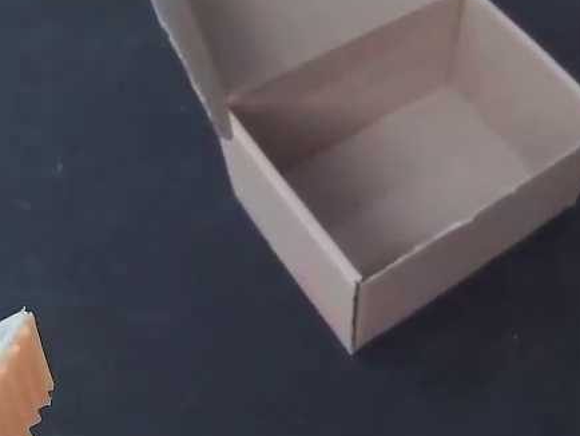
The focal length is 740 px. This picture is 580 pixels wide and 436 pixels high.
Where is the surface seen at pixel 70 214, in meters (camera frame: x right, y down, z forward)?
(-0.141, -0.002, 0.454)

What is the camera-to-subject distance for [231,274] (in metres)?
0.429

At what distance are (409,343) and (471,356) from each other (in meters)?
0.036

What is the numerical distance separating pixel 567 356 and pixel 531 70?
6.59 inches

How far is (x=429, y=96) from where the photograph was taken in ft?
1.599

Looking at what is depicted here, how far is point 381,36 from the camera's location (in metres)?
0.411

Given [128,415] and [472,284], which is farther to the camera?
[472,284]

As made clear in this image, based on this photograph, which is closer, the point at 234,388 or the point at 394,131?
the point at 234,388

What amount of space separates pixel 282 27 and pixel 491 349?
8.30 inches

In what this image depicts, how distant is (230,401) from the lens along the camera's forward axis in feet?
1.278

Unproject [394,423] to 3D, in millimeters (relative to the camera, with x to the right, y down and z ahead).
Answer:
(55, 110, 380)

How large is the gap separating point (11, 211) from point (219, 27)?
0.202 m

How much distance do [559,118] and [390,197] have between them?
11.4 centimetres

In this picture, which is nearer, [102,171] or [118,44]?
[102,171]

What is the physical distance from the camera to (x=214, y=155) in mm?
473

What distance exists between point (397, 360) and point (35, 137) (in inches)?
11.39

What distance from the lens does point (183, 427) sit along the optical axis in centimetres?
38.3

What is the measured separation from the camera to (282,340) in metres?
0.407

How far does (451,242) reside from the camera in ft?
1.162

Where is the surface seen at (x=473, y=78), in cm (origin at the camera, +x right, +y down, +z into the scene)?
(11.8, -9.1, 46.0)

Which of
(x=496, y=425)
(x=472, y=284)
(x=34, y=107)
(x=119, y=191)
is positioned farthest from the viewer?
(x=34, y=107)

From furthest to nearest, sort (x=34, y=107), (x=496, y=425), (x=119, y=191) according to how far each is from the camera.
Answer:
(x=34, y=107) → (x=119, y=191) → (x=496, y=425)

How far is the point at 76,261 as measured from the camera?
0.437 m
